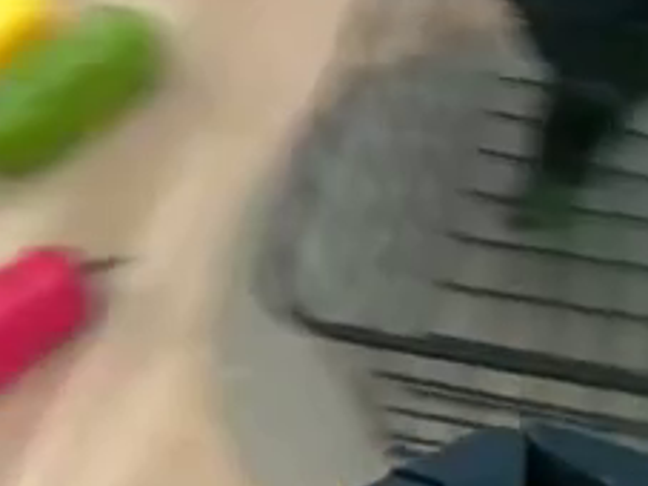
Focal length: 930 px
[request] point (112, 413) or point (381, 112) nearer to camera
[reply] point (112, 413)
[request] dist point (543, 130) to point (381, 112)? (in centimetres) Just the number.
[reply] 12.0
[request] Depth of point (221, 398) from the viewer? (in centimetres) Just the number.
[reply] 39.3
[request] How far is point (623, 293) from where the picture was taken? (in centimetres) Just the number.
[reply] 40.6
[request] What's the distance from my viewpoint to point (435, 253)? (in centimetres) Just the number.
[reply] 43.1
